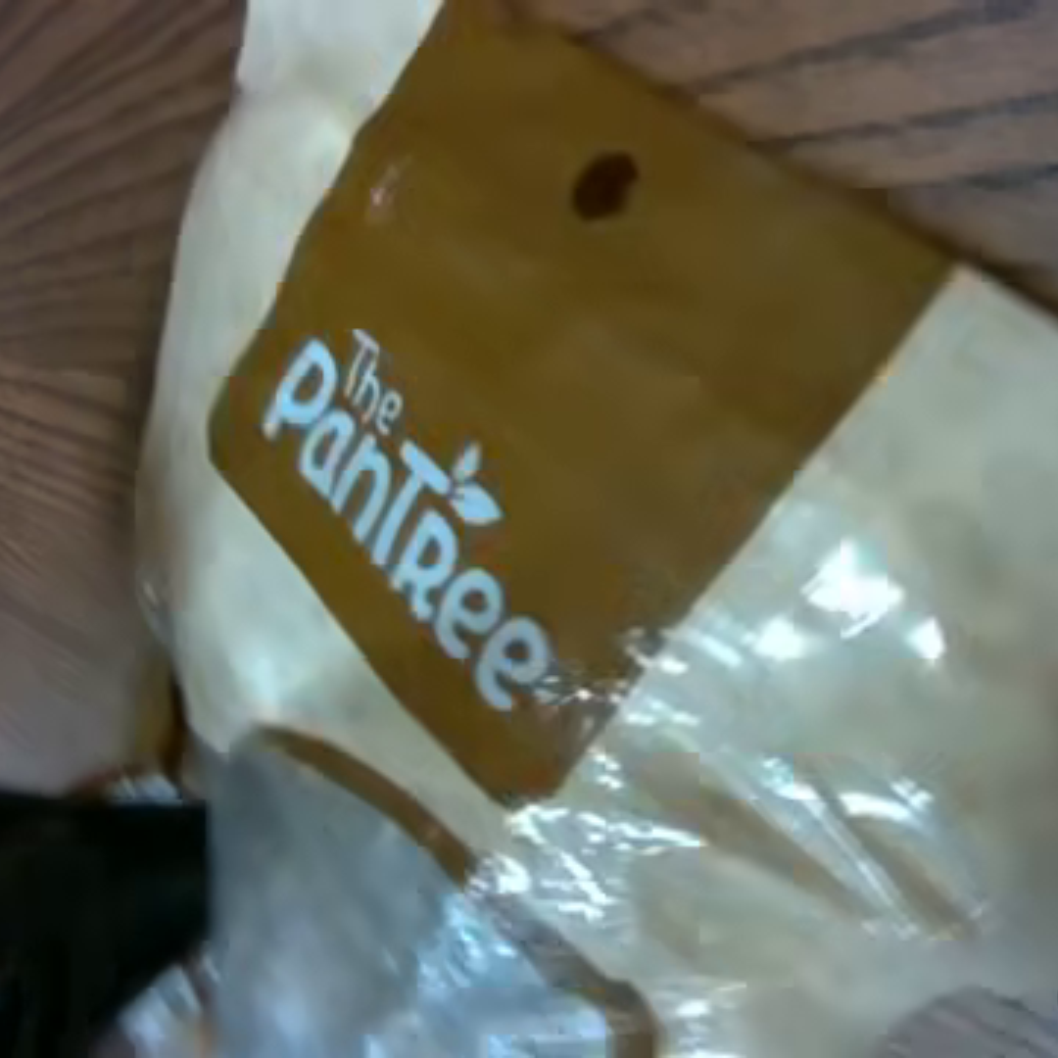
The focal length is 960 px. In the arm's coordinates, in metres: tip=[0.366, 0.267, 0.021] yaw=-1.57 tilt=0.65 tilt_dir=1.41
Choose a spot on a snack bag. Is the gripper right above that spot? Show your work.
Snack bag: at (771, 645)
Where the gripper would land: (750, 739)
Gap right in the image ≈ 0.009 m
Gap up in the image ≈ 0.022 m
Image right, in the arm's axes = (cos(yaw), sin(yaw)) = (cos(-1.57), sin(-1.57)) = (0.001, -1.000)
Image up, in the arm's axes = (-sin(yaw), cos(yaw)) = (1.000, 0.001)
Move = gap right × image right + gap up × image up = 0.009 × (0.001, -1.000) + 0.022 × (1.000, 0.001) = (0.022, -0.009) m
Goal = tip + move = (0.366, 0.267) + (0.022, -0.009) = (0.388, 0.258) m
Length of the move = √(0.022² + (-0.009)²) = 0.024 m
Lined up (within 0.02 m)? 0.024 ≥ 0.02, so no
